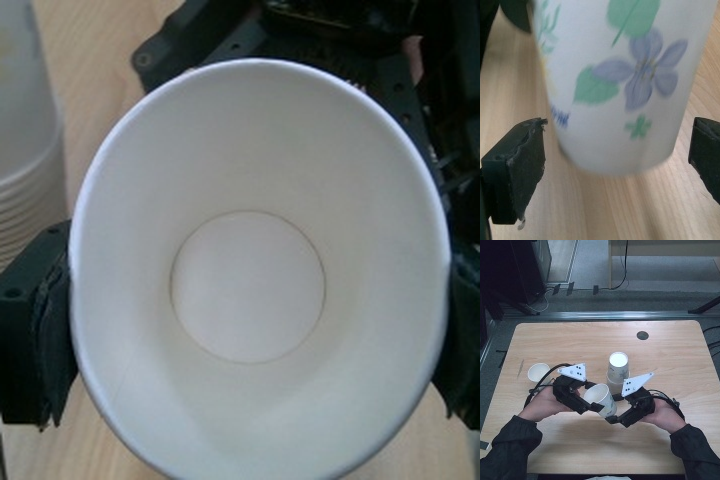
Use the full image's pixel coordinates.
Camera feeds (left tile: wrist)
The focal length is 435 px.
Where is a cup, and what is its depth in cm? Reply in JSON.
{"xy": [261, 281], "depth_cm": 11.9}
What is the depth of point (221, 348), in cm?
11.6
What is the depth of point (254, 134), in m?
0.094
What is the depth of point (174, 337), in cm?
10.8
